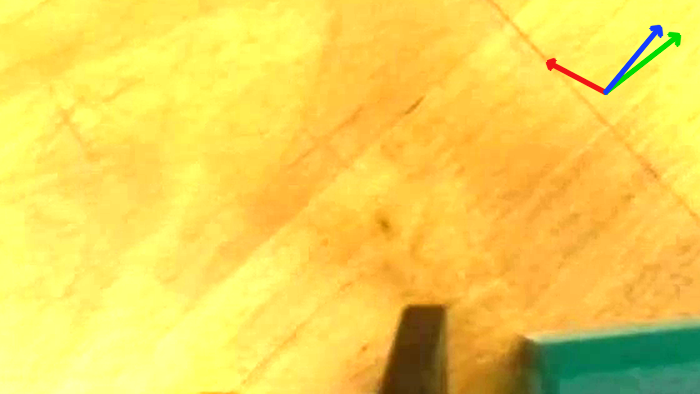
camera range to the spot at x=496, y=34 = 7.7 inches
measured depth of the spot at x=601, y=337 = 6.4 inches
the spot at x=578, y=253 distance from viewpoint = 7.5 inches
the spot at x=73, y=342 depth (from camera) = 7.7 inches
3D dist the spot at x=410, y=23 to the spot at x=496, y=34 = 0.7 inches
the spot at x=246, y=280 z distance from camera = 7.6 inches
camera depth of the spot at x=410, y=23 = 7.7 inches
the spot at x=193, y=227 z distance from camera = 7.7 inches
